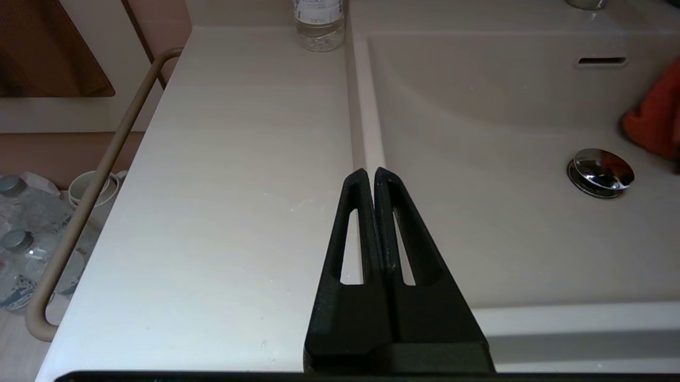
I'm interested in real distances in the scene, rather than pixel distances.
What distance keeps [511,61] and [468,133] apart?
9.7cm

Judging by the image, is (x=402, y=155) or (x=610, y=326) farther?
(x=402, y=155)

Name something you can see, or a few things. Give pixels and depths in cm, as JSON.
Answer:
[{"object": "counter", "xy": [239, 185], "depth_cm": 32.0}]

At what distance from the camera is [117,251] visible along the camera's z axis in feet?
0.909

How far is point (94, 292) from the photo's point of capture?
256 millimetres

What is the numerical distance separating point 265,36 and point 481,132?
32.7 cm

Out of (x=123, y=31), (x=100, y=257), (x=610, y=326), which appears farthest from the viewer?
(x=123, y=31)

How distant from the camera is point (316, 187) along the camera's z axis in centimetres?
31.9

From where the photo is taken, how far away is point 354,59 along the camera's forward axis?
0.348 meters

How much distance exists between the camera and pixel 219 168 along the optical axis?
0.333 m

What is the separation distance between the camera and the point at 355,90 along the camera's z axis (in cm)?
32.6

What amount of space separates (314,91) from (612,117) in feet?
1.300

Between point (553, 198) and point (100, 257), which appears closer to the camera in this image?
point (100, 257)

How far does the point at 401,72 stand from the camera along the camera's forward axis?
0.407 meters

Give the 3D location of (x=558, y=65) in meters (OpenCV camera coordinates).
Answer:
(0.267, -0.161, 0.414)

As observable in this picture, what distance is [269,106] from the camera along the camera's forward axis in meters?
0.392

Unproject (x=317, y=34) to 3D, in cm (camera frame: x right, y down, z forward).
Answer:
(-2.8, -20.9, 43.8)

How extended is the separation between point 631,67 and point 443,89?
8.96 inches
